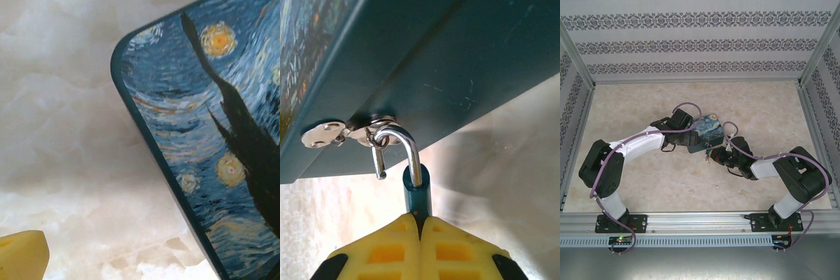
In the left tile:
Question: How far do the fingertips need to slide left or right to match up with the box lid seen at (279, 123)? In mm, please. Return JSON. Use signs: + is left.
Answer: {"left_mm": -37}

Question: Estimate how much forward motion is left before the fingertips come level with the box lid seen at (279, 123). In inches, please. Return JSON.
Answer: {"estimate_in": 0.8}

